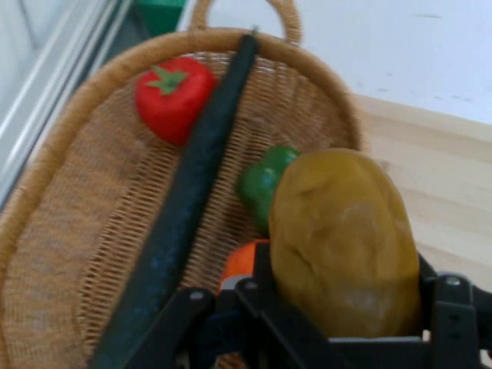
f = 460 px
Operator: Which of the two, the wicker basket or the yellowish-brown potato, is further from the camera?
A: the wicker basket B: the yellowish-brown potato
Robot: A: the wicker basket
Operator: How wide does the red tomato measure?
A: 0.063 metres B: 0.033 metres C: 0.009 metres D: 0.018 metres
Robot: A: 0.063 metres
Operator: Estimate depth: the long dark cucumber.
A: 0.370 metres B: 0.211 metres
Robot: A: 0.370 metres
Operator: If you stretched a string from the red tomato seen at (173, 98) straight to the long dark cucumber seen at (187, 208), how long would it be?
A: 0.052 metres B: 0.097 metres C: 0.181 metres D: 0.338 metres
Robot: B: 0.097 metres
